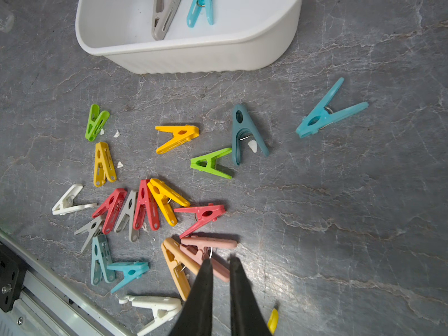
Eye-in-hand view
Q1. Which side should the gripper move toward to decrease its distance from the pink peg at (206, 243)?
A1. Left

Q2. What 3D move in camera directions (left/right, up/down, forward/back) takes the peach peg at (177, 262) to the position of the pink peg at (206, 243)?
A2. Right by 0.031m, up by 0.022m, back by 0.010m

